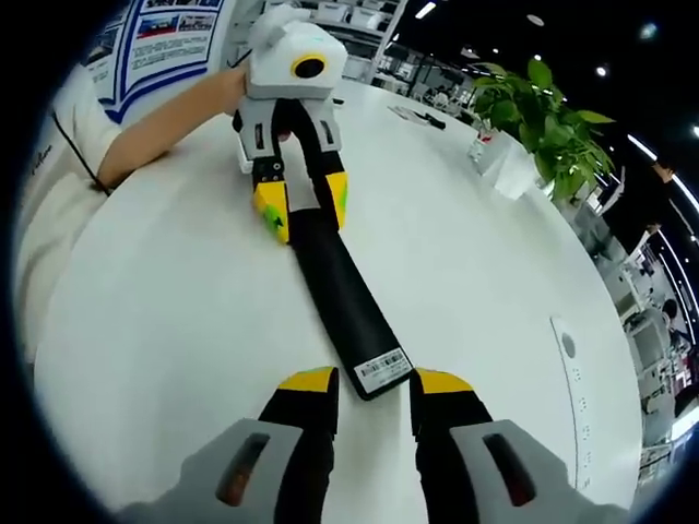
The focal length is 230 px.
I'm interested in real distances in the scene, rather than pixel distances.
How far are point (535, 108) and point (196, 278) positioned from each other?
22.38 inches

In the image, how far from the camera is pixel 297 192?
0.709 feet

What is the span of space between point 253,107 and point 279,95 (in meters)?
0.023

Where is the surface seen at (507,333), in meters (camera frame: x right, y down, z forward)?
(0.136, 0.064, 0.189)

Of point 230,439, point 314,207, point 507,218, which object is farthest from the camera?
point 507,218

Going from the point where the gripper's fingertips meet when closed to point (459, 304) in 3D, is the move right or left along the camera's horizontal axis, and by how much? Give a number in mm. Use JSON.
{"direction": "right", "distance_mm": 69}

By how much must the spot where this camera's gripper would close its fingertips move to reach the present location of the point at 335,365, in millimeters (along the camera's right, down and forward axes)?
(-31, 3, 1)

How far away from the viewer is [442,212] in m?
0.285

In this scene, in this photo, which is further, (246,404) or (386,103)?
(386,103)

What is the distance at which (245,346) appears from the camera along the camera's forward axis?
4.56 inches

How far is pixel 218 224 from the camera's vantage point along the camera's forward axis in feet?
0.530

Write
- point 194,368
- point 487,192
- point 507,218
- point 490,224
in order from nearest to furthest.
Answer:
point 194,368 < point 490,224 < point 507,218 < point 487,192

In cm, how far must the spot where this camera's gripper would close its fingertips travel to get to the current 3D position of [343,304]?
4.4

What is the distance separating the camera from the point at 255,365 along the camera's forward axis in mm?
111

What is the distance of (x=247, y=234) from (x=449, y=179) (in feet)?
1.140

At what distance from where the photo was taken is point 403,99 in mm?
1050

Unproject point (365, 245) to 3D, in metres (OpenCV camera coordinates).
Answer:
(-0.002, -0.020, 0.200)

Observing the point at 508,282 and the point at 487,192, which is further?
the point at 487,192

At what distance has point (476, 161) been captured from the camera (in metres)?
0.533

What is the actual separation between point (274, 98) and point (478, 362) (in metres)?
0.276

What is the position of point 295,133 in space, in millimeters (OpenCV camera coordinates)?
(-71, -130, 188)

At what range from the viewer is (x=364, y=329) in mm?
133

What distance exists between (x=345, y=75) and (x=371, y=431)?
7.986ft

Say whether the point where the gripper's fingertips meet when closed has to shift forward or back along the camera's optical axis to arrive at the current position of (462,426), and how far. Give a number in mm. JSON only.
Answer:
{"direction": "back", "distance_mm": 69}

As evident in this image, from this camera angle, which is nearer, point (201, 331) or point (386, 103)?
point (201, 331)

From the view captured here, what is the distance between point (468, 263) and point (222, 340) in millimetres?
234

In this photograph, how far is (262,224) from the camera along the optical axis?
0.580 ft
